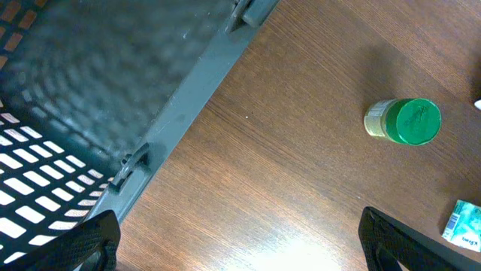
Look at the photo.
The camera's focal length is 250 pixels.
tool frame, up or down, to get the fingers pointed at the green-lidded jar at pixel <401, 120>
down

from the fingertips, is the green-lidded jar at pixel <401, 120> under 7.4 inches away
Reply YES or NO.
NO

